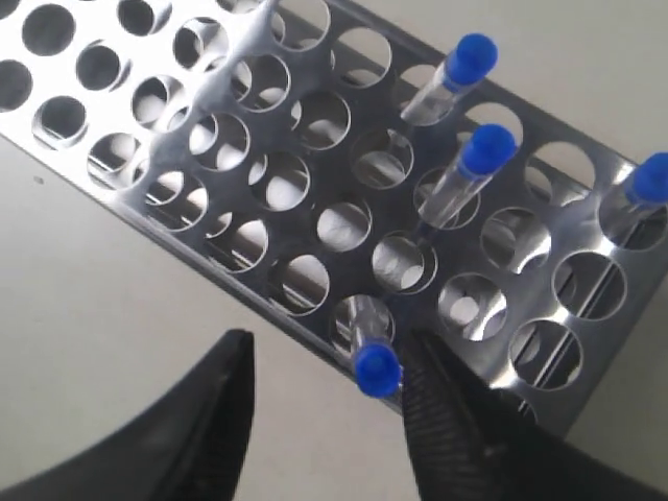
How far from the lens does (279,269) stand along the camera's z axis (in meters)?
0.178

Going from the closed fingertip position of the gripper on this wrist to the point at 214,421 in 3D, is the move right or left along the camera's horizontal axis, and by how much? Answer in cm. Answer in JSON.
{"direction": "left", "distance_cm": 1.8}

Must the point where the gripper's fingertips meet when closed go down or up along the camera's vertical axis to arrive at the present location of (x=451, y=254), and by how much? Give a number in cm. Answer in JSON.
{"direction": "up", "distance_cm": 2.3}

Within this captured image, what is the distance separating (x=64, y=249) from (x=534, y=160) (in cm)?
22.9

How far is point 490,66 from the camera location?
143mm

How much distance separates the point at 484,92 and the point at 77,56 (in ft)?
0.480

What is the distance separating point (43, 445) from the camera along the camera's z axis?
258 millimetres

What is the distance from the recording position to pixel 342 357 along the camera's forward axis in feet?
0.553

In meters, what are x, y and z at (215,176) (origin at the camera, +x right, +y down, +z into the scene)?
(-0.041, -0.018, 0.181)

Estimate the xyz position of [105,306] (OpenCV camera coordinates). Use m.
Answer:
(-0.115, 0.039, 0.263)

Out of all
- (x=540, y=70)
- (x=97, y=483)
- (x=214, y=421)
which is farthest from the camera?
(x=540, y=70)

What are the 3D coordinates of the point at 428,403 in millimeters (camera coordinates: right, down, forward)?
(18, 33, 96)

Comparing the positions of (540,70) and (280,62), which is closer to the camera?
(280,62)

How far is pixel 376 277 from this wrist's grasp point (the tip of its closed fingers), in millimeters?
57

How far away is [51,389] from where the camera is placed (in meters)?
0.260

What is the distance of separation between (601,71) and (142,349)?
0.268 metres

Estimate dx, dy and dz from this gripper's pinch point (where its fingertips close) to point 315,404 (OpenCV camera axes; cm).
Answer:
(-0.8, 5.3, 12.8)

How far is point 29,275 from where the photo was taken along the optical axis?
0.879 feet

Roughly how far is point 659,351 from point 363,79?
7.35 inches

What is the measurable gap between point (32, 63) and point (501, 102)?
0.168 meters

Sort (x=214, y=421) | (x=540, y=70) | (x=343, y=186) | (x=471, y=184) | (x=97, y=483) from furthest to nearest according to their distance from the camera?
1. (x=540, y=70)
2. (x=343, y=186)
3. (x=471, y=184)
4. (x=214, y=421)
5. (x=97, y=483)

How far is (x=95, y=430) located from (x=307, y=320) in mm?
155

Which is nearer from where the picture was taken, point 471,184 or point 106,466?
point 106,466

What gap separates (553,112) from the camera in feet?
0.849

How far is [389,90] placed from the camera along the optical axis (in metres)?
0.179

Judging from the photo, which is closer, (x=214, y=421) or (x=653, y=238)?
(x=214, y=421)

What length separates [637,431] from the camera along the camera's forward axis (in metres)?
0.236
